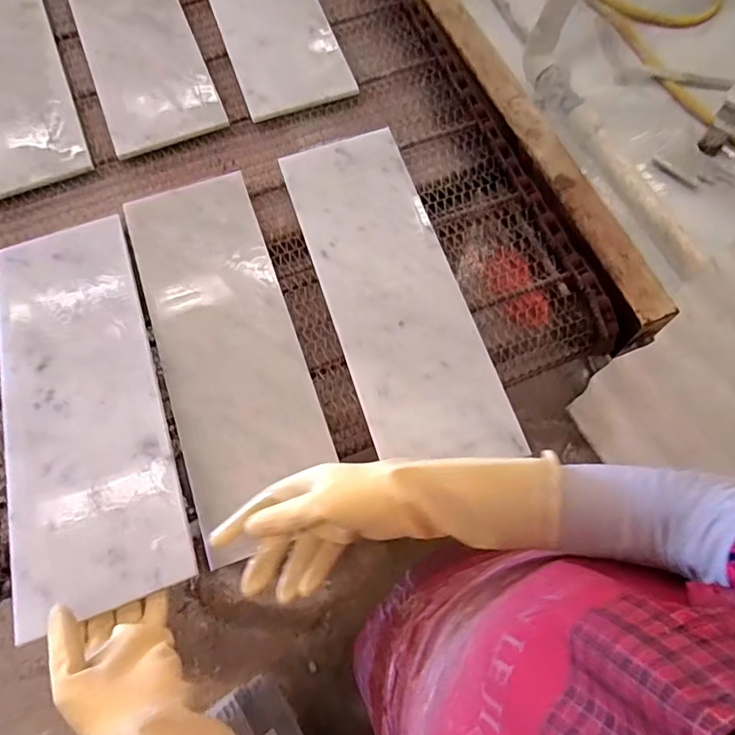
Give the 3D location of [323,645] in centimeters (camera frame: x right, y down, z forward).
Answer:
(-10.3, 65.8, 124.9)

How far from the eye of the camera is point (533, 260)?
0.669 metres

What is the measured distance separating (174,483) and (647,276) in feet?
1.958

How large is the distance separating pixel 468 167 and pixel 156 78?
18.55 inches

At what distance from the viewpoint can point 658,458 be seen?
49.12 inches

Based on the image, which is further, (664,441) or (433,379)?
(664,441)

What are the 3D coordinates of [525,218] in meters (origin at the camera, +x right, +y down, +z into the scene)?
(0.207, -0.194, 0.689)

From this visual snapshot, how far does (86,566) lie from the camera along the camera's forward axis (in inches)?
18.99

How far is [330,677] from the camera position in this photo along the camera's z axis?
1230mm

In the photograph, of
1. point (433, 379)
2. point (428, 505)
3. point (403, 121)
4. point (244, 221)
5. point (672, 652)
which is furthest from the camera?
point (403, 121)

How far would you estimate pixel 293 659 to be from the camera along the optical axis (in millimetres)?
1242

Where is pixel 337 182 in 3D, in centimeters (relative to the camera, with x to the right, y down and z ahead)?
(-4.0, -24.7, 71.1)

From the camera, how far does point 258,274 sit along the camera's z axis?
651 mm

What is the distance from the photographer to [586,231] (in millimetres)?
679

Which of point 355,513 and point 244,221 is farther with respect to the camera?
point 244,221

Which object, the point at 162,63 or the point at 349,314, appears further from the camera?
the point at 162,63

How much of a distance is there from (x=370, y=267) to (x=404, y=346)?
0.113 m

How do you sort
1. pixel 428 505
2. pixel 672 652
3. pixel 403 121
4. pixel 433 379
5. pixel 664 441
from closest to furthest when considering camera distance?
1. pixel 672 652
2. pixel 428 505
3. pixel 433 379
4. pixel 403 121
5. pixel 664 441

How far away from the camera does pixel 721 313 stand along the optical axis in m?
1.361

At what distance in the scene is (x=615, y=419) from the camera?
1233 mm

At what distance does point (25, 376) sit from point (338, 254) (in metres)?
0.377

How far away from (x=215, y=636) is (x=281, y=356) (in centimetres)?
94.1

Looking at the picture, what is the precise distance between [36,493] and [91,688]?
20.7 centimetres
